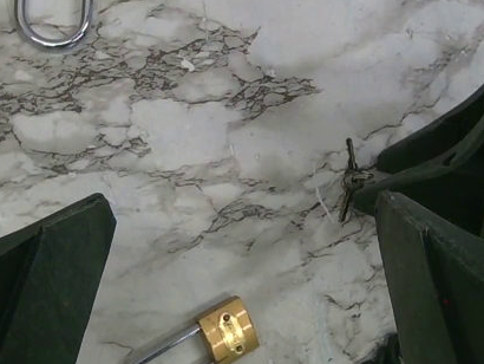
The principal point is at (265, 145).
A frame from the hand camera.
**what's the x/y/z offset of the small brass padlock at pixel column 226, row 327 from the fingertips in cm? camera axes: x right, y down, z forward**
(-1.3, 7.7, 9.4)

